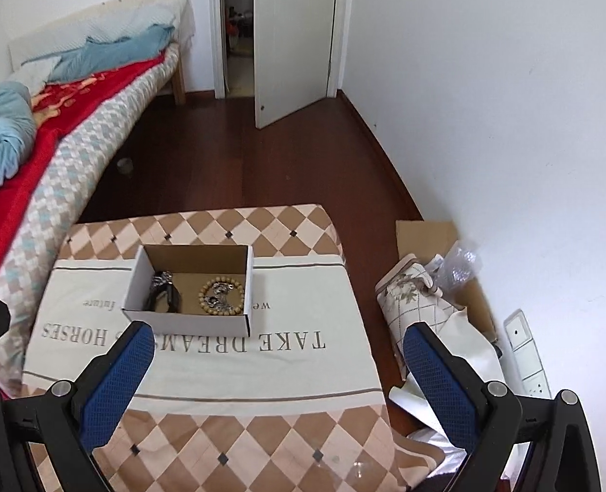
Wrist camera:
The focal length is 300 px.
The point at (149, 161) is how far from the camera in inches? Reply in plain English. Depth: 57.1 inches.
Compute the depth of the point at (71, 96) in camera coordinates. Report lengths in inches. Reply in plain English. About 40.2 inches.
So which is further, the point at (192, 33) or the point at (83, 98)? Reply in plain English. The more distant is the point at (192, 33).
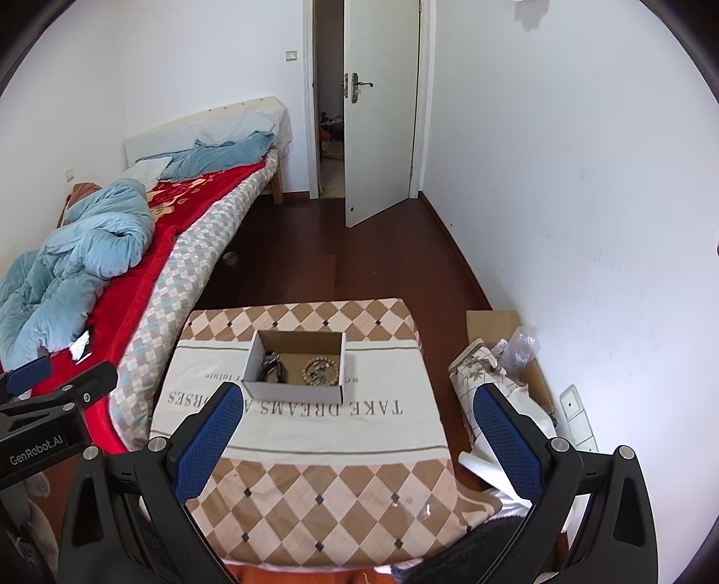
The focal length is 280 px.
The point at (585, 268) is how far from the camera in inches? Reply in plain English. Depth: 23.4 inches.
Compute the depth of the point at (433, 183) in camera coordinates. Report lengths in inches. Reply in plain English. About 76.4 inches.
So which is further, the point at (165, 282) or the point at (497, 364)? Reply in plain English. The more distant is the point at (497, 364).
